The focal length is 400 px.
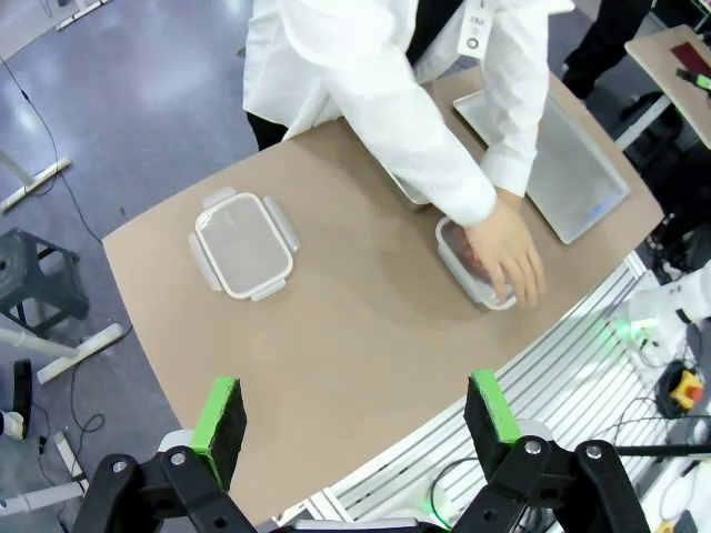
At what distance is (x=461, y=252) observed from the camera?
0.723 m

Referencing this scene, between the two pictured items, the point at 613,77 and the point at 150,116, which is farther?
the point at 613,77

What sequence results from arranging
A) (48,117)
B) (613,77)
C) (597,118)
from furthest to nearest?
(613,77), (597,118), (48,117)

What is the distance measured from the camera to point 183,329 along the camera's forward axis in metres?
0.647

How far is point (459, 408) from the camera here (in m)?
0.774

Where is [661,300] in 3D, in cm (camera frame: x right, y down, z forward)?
(73.2, 6.6, 76.8)

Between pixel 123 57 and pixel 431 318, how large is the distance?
2389 mm

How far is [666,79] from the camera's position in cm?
124.4

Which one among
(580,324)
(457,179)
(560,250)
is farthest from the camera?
(580,324)

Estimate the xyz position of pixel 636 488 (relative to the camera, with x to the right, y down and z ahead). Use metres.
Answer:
(0.732, 0.562, 0.760)

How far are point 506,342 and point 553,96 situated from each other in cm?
68.9

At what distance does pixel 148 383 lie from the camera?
4.539ft

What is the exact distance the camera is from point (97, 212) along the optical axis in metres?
1.592

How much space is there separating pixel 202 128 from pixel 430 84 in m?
1.314

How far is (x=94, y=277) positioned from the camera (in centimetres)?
150.1

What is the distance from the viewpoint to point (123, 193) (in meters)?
1.632

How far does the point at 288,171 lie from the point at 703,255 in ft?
6.622

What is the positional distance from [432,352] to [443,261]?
0.170 metres

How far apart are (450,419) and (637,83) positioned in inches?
116.53

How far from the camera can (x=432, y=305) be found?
0.702 m

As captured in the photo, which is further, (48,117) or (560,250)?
(48,117)

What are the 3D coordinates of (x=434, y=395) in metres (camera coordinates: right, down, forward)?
(0.134, 0.208, 0.652)

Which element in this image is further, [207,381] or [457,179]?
[207,381]
